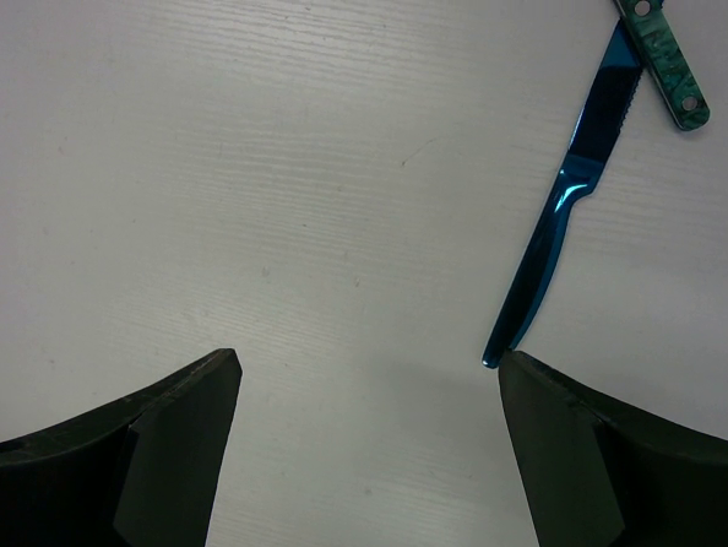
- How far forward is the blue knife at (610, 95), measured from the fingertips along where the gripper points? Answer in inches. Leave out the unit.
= 5.2
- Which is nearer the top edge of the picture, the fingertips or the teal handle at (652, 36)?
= The teal handle at (652, 36).
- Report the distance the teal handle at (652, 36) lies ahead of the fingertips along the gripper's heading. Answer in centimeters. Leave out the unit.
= 13.8
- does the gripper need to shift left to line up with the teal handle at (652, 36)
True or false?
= False.
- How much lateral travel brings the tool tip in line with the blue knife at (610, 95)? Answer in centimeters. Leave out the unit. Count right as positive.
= 11.3
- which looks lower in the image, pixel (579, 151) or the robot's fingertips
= The robot's fingertips.
